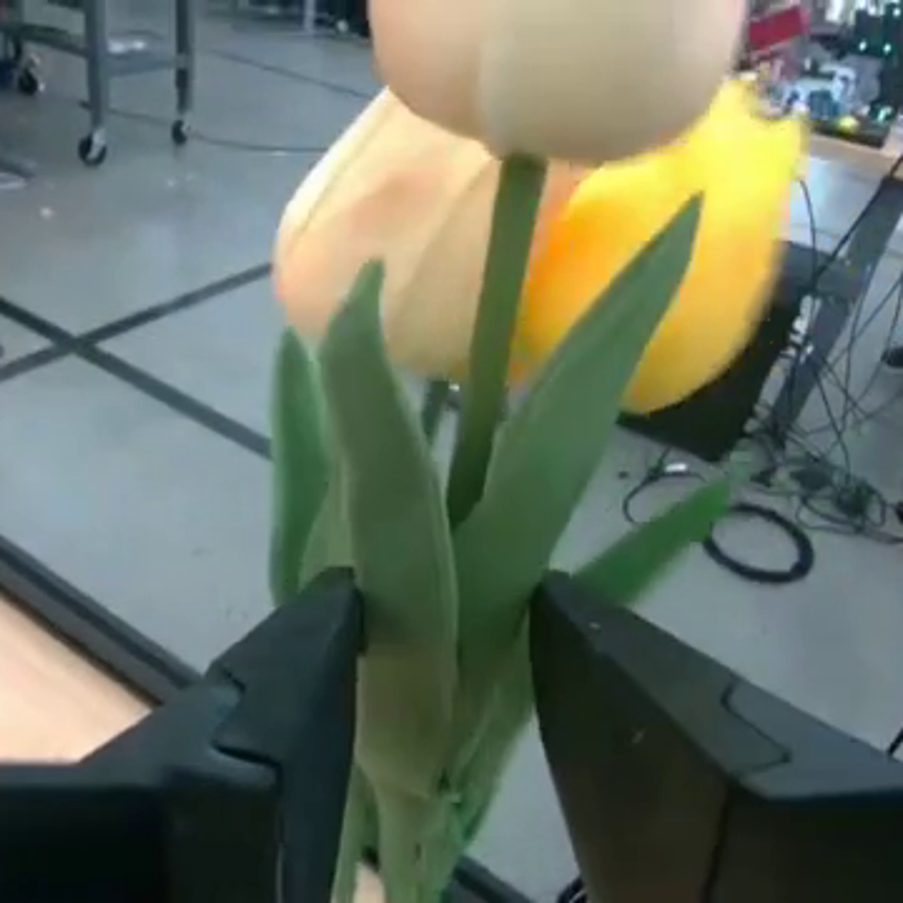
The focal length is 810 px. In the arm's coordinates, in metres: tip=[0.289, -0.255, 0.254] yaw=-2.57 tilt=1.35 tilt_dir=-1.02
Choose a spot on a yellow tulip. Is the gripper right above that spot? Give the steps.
Yellow tulip: pixel (573, 79)
Spot straight below the gripper: (450, 592)
Error right in the picture ≈ 0.002 m
Error up in the picture ≈ 0.006 m
Picture right, in the arm's axes = (cos(yaw), sin(yaw)) = (cos(-2.57), sin(-2.57)) = (-0.841, -0.541)
Picture up, in the arm's axes = (-sin(yaw), cos(yaw)) = (0.541, -0.841)
Move = error right × picture right + error up × picture up = 0.002 × (-0.841, -0.541) + 0.006 × (0.541, -0.841) = (0.002, -0.006) m
Goal = tip + move = (0.289, -0.255) + (0.002, -0.006) = (0.291, -0.261) m
Length of the move = √(0.002² + (-0.006)²) = 0.006 m
Lined up (within 0.02 m)? 0.006 < 0.02, so yes
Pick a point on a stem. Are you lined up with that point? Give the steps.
Stem: pixel (522, 176)
Spot straight below the gripper: (450, 592)
Error right in the picture ≈ 0.001 m
Error up in the picture ≈ 0.012 m
Picture right, in the arm's axes = (cos(yaw), sin(yaw)) = (cos(-2.57), sin(-2.57)) = (-0.841, -0.541)
Picture up, in the arm's axes = (-sin(yaw), cos(yaw)) = (0.541, -0.841)
Move = error right × picture right + error up × picture up = 0.001 × (-0.841, -0.541) + 0.012 × (0.541, -0.841) = (0.006, -0.011) m
Goal = tip + move = (0.289, -0.255) + (0.006, -0.011) = (0.295, -0.266) m
Length of the move = √(0.006² + (-0.011)²) = 0.013 m
Lined up (within 0.02 m)? 0.013 < 0.02, so yes
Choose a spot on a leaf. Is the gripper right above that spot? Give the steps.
Leaf: pixel (387, 480)
Spot straight below the gripper: (450, 592)
Error right in the picture ≈ -0.011 m
Error up in the picture ≈ -0.002 m
Picture right, in the arm's axes = (cos(yaw), sin(yaw)) = (cos(-2.57), sin(-2.57)) = (-0.841, -0.541)
Picture up, in the arm's axes = (-sin(yaw), cos(yaw)) = (0.541, -0.841)
Move = error right × picture right + error up × picture up = -0.011 × (-0.841, -0.541) + (-0.002) × (0.541, -0.841) = (0.008, 0.008) m
Goal = tip + move = (0.289, -0.255) + (0.008, 0.008) = (0.297, -0.247) m
Length of the move = √(0.008² + 0.008²) = 0.011 m
Lined up (within 0.02 m)? 0.011 < 0.02, so yes
